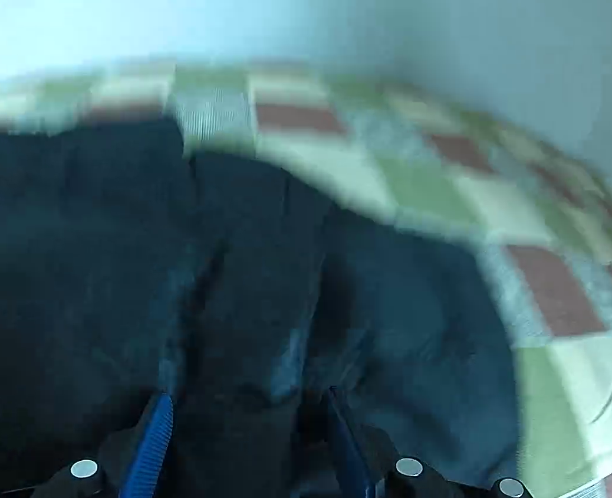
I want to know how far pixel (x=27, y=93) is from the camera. 39 centimetres
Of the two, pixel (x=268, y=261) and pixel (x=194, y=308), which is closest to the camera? pixel (x=194, y=308)
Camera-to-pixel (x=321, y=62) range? 56 centimetres
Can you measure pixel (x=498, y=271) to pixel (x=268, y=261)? 18 centimetres
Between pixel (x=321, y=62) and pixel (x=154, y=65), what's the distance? 27 centimetres
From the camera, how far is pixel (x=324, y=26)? 52 centimetres
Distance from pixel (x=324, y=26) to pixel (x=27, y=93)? 47 centimetres
